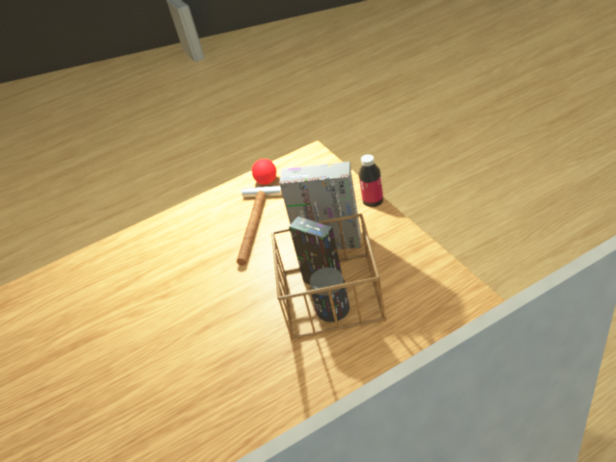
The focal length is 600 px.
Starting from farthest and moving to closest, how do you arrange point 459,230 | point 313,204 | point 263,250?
point 459,230 > point 263,250 > point 313,204

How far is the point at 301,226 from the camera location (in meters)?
1.254

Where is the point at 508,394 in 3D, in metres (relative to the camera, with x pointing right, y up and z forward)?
(0.315, -0.256, 0.938)

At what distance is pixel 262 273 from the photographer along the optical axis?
4.661 feet

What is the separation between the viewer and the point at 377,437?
2.655ft

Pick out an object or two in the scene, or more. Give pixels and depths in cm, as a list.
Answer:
- ball (264, 171): 163.5 cm
- hammer (254, 217): 154.6 cm
- box (322, 198): 133.2 cm

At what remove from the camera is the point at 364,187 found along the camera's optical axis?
1.494 metres

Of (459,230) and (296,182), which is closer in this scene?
(296,182)

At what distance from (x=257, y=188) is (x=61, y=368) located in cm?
66.4

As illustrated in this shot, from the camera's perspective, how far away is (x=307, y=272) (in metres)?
1.338

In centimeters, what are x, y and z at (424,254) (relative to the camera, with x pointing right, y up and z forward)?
(26.8, -5.4, 137.3)

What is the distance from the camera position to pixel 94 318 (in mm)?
1410

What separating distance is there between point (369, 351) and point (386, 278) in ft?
0.660

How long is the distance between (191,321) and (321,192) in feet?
1.354

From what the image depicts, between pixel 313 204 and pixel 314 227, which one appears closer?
pixel 314 227

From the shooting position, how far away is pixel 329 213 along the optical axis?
1.359m

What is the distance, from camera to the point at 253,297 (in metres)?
1.367

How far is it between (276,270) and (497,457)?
53.8cm
